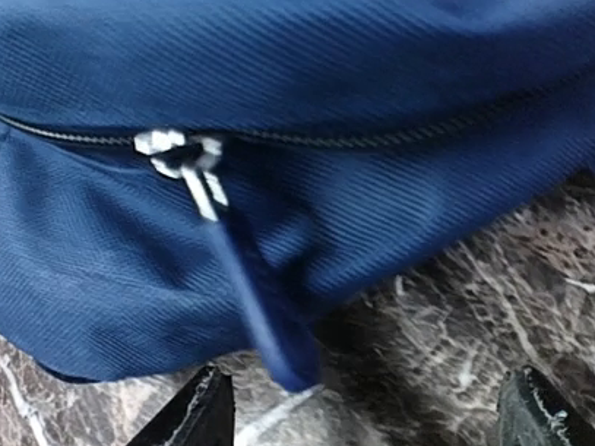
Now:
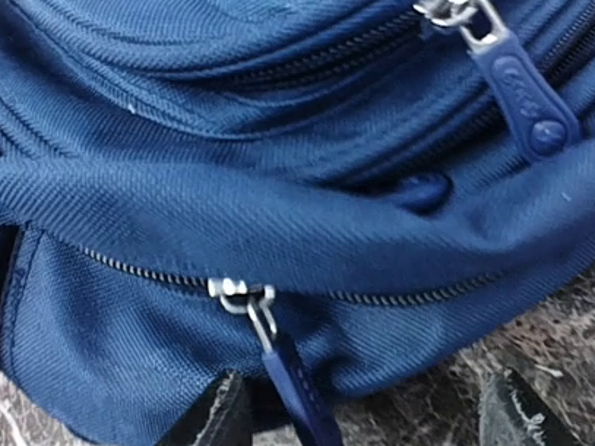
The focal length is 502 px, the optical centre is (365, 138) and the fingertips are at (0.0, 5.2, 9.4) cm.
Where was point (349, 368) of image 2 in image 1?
[324, 262]
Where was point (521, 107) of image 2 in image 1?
out of view
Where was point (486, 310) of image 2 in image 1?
[495, 183]
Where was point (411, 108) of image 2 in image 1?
out of view
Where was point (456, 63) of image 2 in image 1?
out of view
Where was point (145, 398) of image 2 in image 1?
[93, 311]
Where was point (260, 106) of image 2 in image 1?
out of view
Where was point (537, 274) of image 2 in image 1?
[555, 136]
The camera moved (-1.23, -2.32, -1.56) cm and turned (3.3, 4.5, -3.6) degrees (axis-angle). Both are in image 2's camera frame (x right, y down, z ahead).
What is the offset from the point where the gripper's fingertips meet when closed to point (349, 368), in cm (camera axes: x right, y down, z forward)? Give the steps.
Same point in image 1: (324, 262)
Lens distortion: too large to triangulate
Estimated depth ≈ 10.1 cm
Right of the camera ≈ -0.3 cm
Down from the camera ≈ 5.0 cm
Offset = (right, down, depth) - fingertips = (-0.3, 5.0, 10.1) - (0.0, 5.2, 9.4) = (-0.3, -0.2, 0.7) cm
Between the fingers? maybe
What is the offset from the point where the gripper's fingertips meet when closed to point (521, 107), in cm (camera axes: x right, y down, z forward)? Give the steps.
Same point in image 1: out of view, so can't triangulate
Estimated depth ≈ 9.3 cm
Right of the camera = (x - centre x) × depth / focal length = (521 - 365) × 9.3 / 502 = 2.9 cm
Down from the camera = (y - centre y) × depth / focal length = (107 - 138) × 9.3 / 502 = -0.6 cm
Offset = (right, down, depth) - fingertips = (2.9, -0.6, 9.3) - (0.0, 5.2, 9.4) = (2.9, -5.8, -0.1) cm
Between the fingers? no
